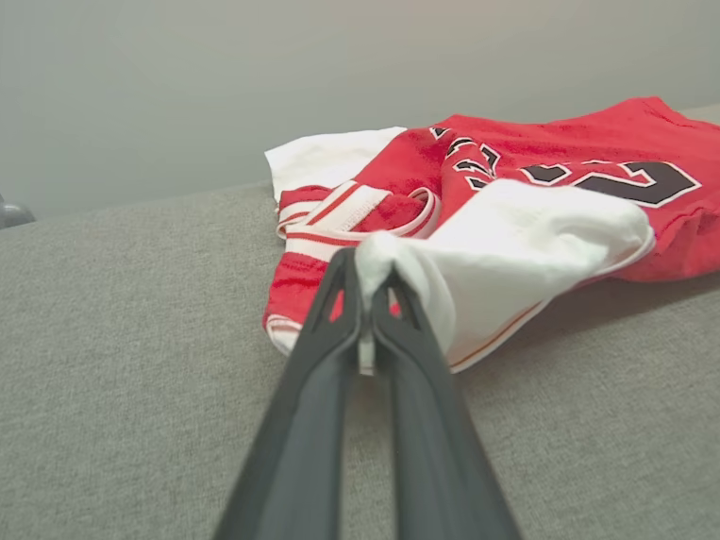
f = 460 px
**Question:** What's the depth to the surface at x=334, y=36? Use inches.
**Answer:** Roughly 20.4 in from the viewpoint.

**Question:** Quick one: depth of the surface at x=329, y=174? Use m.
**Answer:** The camera is 0.336 m from the surface at x=329, y=174.

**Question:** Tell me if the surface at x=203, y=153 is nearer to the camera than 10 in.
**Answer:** no

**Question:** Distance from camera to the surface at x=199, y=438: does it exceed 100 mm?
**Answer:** yes

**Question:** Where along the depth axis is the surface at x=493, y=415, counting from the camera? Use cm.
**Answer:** Estimated at 20.5 cm.

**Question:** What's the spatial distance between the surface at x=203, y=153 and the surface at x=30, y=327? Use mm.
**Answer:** 378 mm

